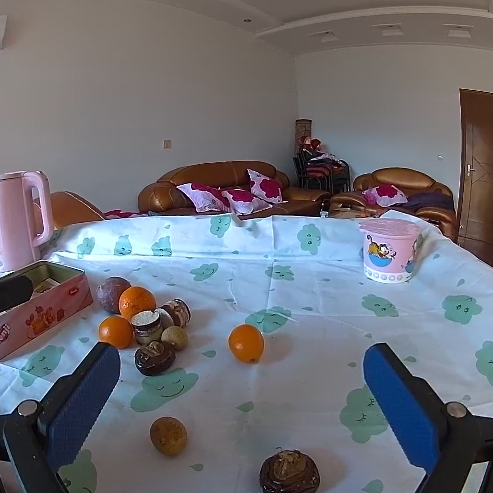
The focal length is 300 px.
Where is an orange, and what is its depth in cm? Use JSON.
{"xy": [246, 341], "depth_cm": 27.1}
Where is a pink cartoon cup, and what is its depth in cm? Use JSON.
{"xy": [390, 242], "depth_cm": 40.0}
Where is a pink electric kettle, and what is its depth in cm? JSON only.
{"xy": [9, 220], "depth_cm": 50.0}
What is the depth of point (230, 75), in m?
3.249
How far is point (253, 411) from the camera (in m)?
0.214
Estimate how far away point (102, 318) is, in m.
0.350
